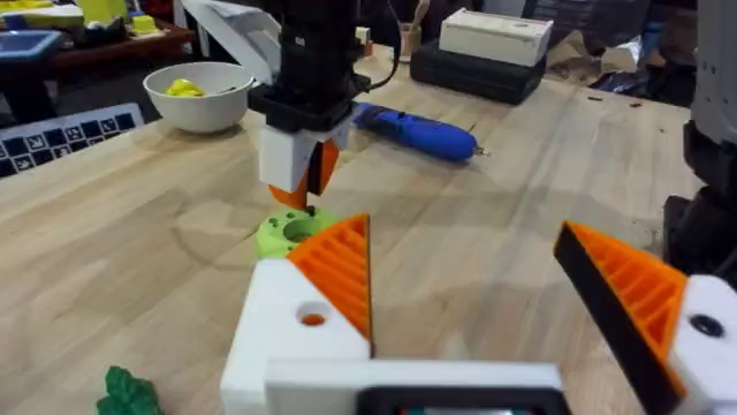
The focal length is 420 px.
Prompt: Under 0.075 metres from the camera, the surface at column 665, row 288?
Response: nope

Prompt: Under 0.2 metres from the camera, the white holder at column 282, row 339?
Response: yep

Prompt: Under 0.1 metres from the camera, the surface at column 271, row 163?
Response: nope

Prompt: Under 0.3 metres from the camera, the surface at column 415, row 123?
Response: nope

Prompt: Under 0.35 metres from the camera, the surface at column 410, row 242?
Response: nope

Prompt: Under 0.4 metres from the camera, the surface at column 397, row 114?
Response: nope

